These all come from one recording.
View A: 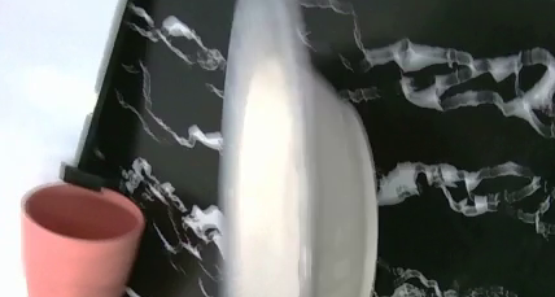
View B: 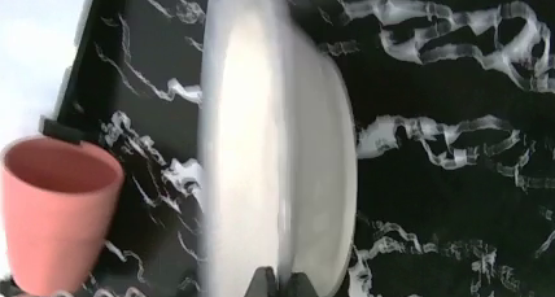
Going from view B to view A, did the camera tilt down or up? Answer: up
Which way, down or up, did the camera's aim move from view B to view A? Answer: up
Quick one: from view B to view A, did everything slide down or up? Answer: down
